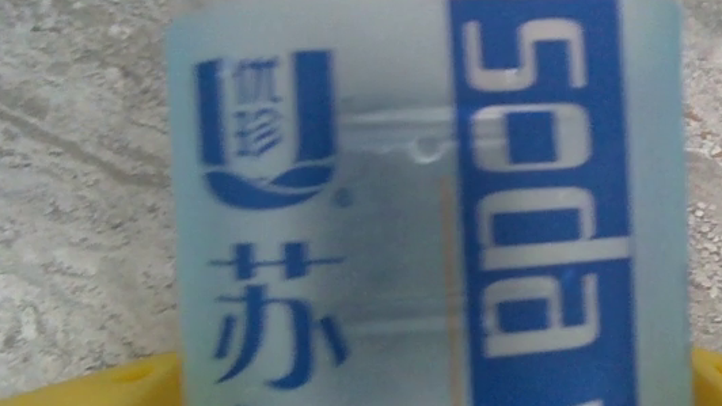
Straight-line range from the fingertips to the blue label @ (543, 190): 0.05 metres.
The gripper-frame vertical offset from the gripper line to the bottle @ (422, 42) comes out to 0.06 metres up.
